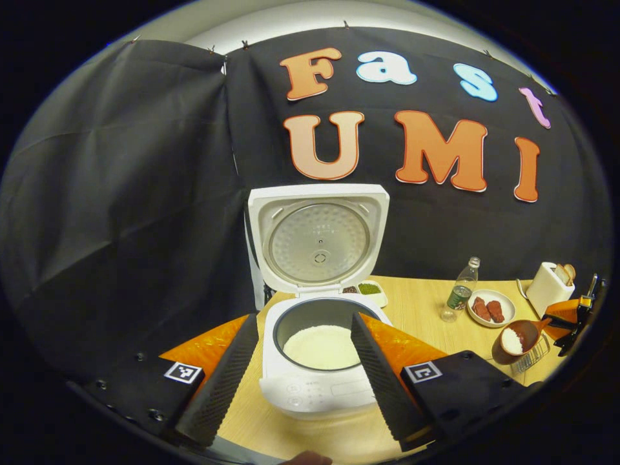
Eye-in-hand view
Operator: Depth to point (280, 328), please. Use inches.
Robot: 14.2 inches
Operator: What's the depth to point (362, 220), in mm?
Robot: 352 millimetres
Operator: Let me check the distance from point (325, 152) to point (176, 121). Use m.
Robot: 0.615 metres
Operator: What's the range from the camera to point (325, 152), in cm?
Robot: 75.9 centimetres
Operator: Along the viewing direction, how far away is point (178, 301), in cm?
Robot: 63.8 centimetres
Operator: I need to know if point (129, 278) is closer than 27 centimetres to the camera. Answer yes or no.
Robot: no
